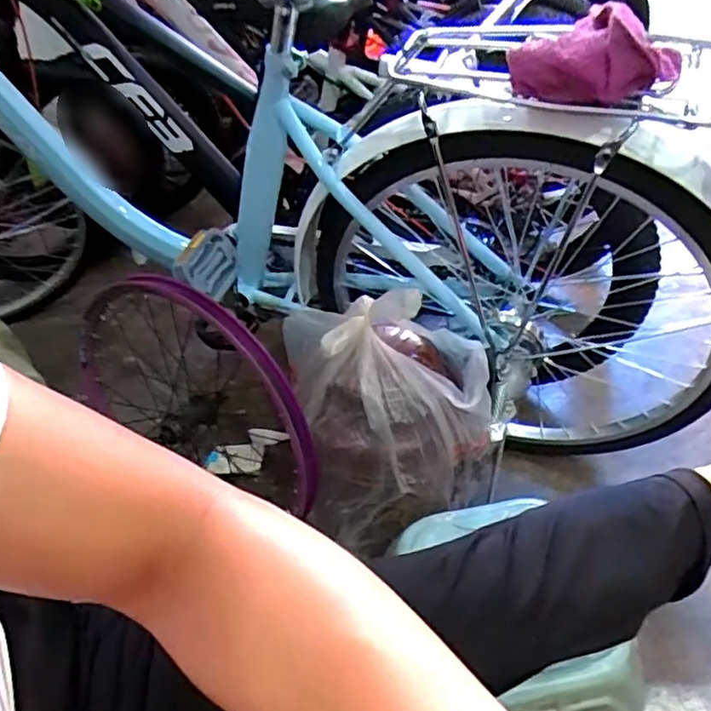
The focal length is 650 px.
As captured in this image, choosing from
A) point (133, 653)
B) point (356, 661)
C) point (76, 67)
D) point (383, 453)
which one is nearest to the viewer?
point (356, 661)

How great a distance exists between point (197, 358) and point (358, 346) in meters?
0.57

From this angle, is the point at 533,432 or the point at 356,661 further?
the point at 533,432

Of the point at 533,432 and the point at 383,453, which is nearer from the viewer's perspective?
the point at 383,453

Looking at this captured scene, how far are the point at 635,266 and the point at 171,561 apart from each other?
0.78 metres

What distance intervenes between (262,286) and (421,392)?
386 mm

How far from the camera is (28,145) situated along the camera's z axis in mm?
935

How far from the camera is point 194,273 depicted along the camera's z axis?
80.5cm

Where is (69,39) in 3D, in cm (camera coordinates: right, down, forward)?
(-43.6, -48.2, 99.5)

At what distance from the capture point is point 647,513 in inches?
25.21

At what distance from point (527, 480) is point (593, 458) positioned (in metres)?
0.11

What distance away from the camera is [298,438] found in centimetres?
79.6

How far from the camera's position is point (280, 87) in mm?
719

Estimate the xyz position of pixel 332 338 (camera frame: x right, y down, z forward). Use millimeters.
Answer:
(-25, -19, 717)

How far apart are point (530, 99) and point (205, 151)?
596mm

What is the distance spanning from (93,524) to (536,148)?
0.58 meters

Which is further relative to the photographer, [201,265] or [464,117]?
[201,265]

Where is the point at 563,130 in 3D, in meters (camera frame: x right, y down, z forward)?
(0.209, -0.226, 0.653)

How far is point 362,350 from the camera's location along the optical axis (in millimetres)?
770

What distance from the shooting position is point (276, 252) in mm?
1033

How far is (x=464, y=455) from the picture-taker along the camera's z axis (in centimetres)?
83.3

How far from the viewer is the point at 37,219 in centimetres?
130.5

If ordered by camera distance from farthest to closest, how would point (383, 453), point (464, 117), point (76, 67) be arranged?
1. point (76, 67)
2. point (383, 453)
3. point (464, 117)
